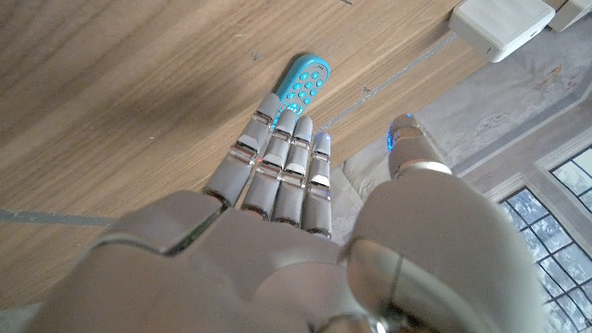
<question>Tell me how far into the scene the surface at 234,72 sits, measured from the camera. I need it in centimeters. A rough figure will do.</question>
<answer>20 cm.</answer>
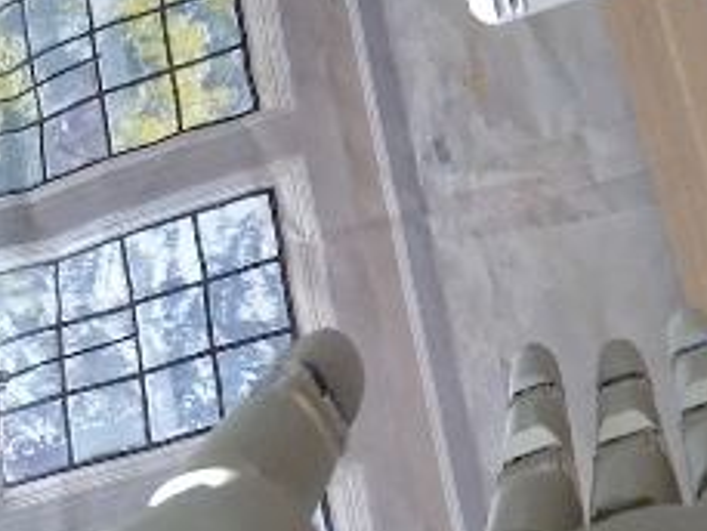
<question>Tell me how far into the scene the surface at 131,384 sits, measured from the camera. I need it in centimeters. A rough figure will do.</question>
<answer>60 cm.</answer>
